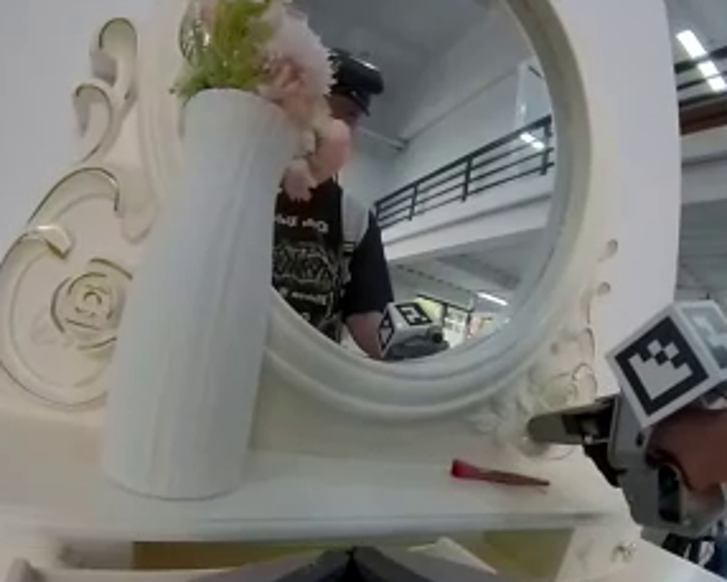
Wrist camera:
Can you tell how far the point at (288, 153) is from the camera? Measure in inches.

9.5 inches.

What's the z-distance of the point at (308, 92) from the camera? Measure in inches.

9.2 inches.

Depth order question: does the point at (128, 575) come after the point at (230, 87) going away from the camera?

Nope.

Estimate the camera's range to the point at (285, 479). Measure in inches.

9.8 inches.

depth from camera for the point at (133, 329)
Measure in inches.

7.5 inches.

